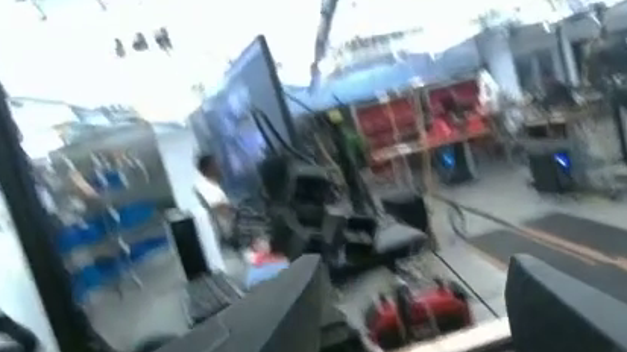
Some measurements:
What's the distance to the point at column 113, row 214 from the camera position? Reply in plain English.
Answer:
Seen from the camera, the point at column 113, row 214 lies at a depth of 4.47 m.
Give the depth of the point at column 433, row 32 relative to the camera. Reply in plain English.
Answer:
From where the picture was taken, the point at column 433, row 32 is about 5.07 m away.
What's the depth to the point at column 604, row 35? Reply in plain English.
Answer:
The photo places the point at column 604, row 35 at a depth of 4.82 m.
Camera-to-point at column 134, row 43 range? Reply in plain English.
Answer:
In this image, the depth of the point at column 134, row 43 is roughly 4.47 m.
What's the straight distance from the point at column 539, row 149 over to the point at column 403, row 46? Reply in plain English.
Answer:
Measured in 3D, the distance from the point at column 539, row 149 to the point at column 403, row 46 is 1.83 m.
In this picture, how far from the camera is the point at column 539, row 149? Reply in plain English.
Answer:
The distance from the camera to the point at column 539, row 149 is 5.05 m.
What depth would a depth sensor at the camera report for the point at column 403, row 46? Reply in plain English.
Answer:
Looking through the camera, the point at column 403, row 46 is about 5.07 m away.
